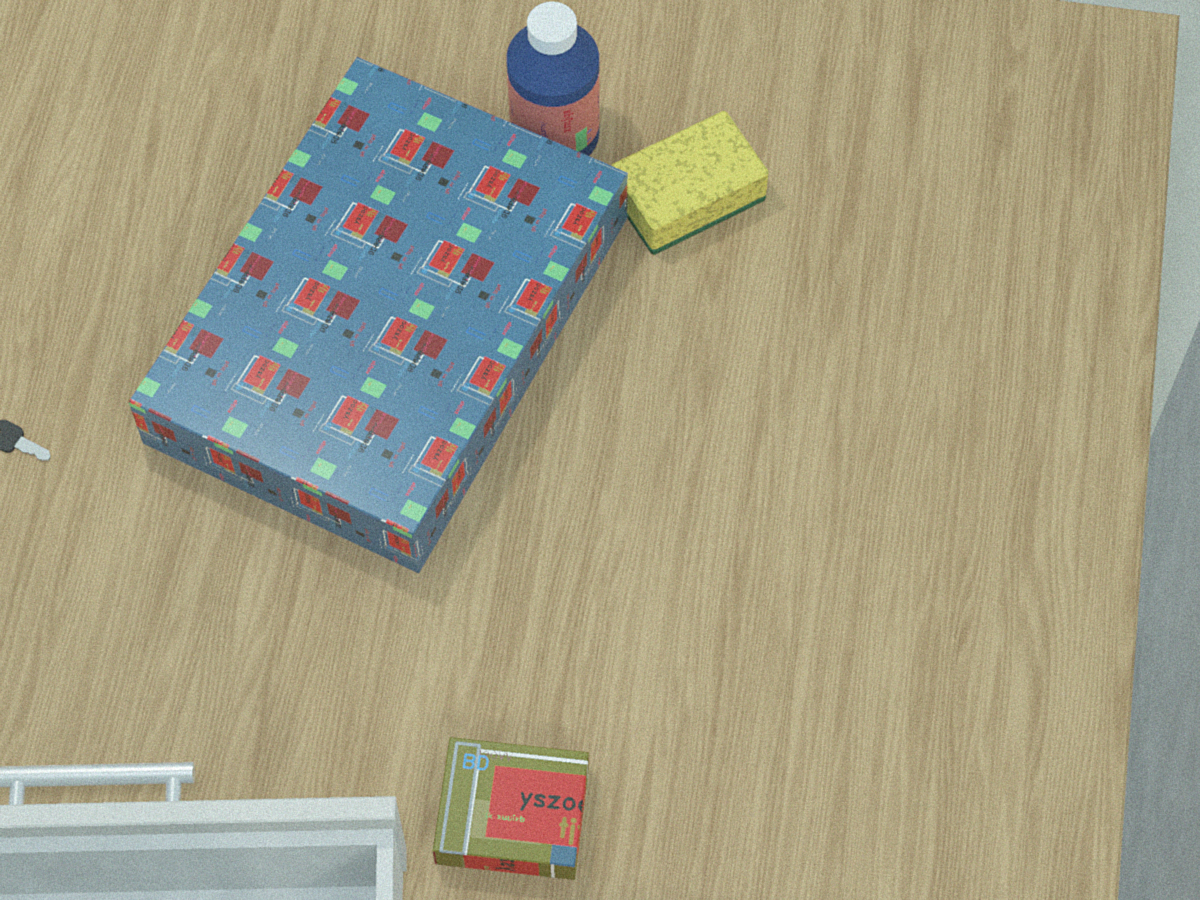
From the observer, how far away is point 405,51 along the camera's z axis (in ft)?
5.764

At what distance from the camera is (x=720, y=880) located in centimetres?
150.3

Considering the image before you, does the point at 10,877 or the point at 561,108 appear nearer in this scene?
the point at 10,877

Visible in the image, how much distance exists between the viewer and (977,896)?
1498 millimetres

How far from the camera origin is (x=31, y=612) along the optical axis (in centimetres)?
157.7

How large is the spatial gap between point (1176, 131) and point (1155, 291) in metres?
1.013

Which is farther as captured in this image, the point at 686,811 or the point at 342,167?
the point at 342,167

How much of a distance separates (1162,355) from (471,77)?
3.305 ft

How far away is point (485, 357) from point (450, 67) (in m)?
0.258

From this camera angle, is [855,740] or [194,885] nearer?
[194,885]

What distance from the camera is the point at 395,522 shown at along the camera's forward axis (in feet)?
5.053

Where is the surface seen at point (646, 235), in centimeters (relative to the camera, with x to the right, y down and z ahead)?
(2.9, -13.6, 167.6)

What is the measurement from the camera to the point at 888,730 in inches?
60.74

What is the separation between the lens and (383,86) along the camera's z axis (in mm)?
1676

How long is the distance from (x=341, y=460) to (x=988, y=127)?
49.2 cm

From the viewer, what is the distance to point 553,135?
1679mm

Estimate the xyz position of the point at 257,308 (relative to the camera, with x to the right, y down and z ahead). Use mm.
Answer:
(-208, -86, 1604)
